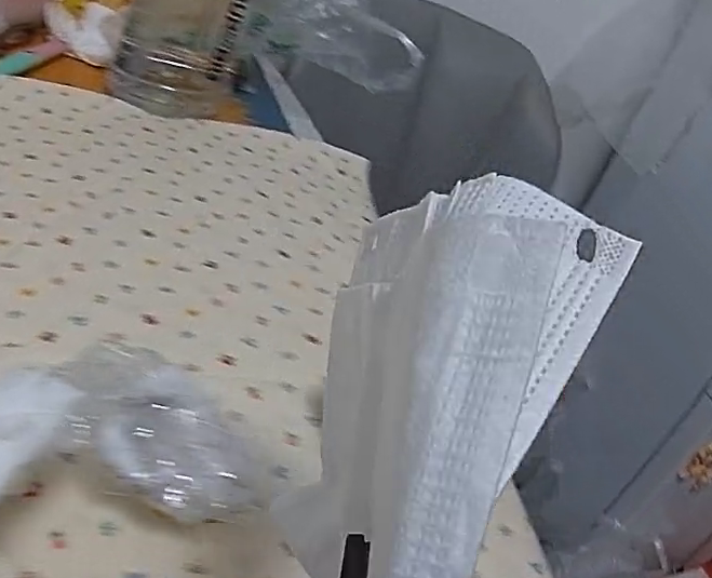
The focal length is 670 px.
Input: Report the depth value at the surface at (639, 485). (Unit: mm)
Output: 1105 millimeters
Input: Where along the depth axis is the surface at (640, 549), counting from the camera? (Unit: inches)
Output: 39.5 inches
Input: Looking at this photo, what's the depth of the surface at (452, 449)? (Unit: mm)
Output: 86 millimeters
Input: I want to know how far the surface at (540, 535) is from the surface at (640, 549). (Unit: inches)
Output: 10.3 inches
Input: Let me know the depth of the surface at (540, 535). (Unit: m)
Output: 1.231 meters
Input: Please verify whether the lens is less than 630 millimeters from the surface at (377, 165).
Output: no
